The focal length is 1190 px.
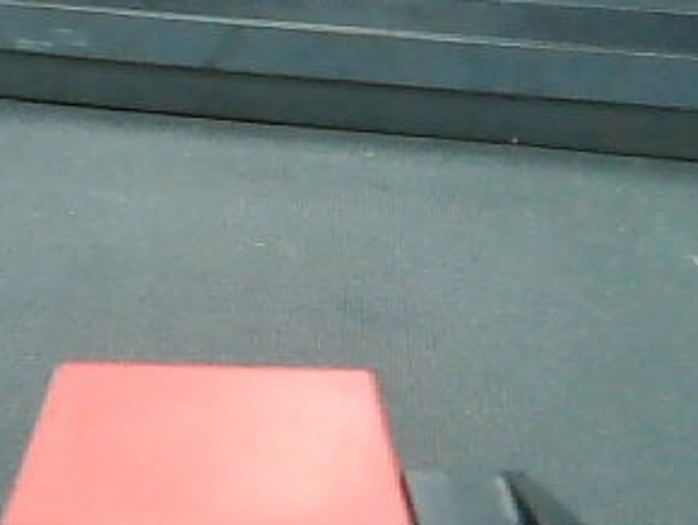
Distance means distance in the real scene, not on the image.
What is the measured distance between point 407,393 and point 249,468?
1.690 feet

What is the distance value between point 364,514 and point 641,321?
62.9cm

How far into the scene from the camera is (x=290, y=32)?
90.2 cm

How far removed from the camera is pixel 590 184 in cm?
88.1

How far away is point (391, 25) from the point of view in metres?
1.106

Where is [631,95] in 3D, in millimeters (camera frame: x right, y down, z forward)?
(208, -125, 917)

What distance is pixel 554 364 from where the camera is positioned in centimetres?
65.1

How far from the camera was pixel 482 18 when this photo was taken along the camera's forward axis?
1.103 meters

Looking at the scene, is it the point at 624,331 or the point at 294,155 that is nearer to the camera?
the point at 624,331

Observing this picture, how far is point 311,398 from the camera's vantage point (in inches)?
4.39

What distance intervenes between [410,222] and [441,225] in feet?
0.067

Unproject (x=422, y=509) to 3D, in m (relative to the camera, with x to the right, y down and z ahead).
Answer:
(0.007, 0.024, 0.120)

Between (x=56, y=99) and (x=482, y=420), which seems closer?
(x=482, y=420)

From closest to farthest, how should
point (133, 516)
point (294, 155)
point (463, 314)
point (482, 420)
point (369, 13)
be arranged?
point (133, 516) < point (482, 420) < point (463, 314) < point (294, 155) < point (369, 13)

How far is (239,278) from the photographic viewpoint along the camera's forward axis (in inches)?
27.72

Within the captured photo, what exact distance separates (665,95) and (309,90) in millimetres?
261

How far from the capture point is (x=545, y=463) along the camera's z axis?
0.570 meters

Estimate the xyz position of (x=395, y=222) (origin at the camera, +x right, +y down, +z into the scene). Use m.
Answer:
(0.031, -0.027, 0.793)

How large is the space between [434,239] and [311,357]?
0.172 metres

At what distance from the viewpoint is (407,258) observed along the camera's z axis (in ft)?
2.455

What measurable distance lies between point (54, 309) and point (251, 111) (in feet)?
1.088

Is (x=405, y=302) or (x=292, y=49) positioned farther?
(x=292, y=49)

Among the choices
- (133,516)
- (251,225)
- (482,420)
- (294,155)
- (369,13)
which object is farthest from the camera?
(369,13)
